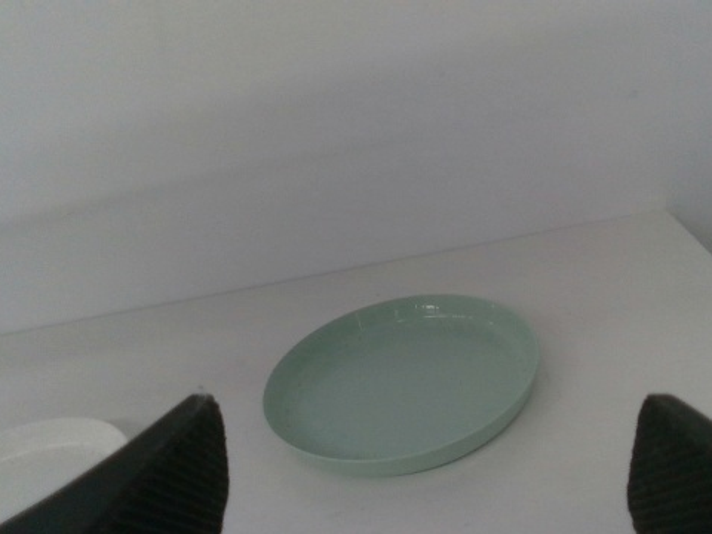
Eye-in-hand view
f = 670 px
is the point at (x=193, y=408) further away than 0.076 meters from cam
(Y/N)
Y
how far is the mint green bowl at (x=408, y=377) from the point at (x=169, y=95) in real life
0.329 meters
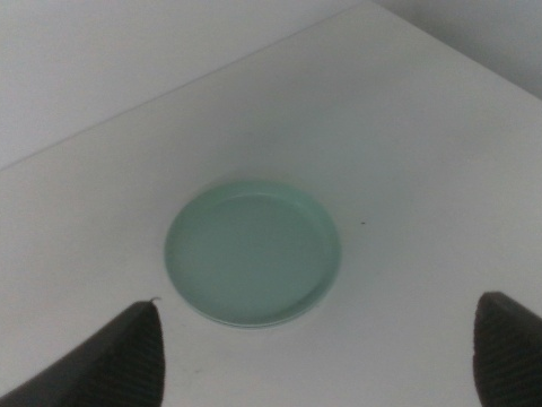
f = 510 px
is the point at (x=373, y=201) further away than 0.2 meters from cam
(Y/N)
Y
how far is the mint bowl at (x=253, y=254) from the point at (x=35, y=87) in real life
0.321 meters
